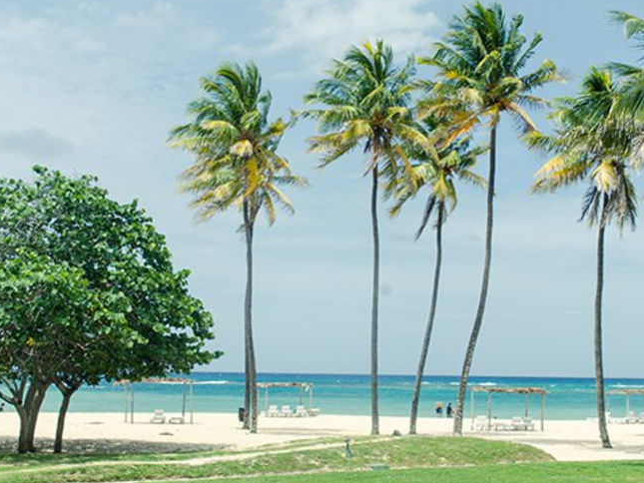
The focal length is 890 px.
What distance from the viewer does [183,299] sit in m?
22.1

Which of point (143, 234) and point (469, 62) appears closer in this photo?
point (143, 234)

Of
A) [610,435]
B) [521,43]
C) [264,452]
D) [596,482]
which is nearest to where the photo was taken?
[596,482]

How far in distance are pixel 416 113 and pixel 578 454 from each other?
11.4m

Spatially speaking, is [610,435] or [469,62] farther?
[610,435]

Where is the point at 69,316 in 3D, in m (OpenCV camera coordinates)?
(-5.31, 1.59, 18.76)

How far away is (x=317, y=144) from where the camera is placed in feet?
92.2

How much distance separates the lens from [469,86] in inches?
1023

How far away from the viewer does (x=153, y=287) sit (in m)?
21.3

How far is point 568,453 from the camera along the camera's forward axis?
22812mm

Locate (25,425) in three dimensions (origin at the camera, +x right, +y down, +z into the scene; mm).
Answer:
(-7157, 4445, 21465)

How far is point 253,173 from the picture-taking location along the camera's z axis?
29.3 metres

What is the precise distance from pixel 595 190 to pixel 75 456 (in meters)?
15.4

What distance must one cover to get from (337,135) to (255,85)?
4163 millimetres

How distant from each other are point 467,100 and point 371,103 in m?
3.23

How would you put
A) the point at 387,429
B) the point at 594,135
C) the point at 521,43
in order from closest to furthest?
the point at 594,135
the point at 521,43
the point at 387,429

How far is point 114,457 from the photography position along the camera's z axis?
19.8 metres

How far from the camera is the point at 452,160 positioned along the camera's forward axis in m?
29.0

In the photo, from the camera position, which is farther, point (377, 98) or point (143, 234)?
point (377, 98)

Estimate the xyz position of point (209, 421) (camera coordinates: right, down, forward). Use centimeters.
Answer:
(-554, 885, 4365)

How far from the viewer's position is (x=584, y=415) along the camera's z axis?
63.2 m

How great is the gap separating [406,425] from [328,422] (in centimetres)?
374

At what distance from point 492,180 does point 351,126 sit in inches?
177
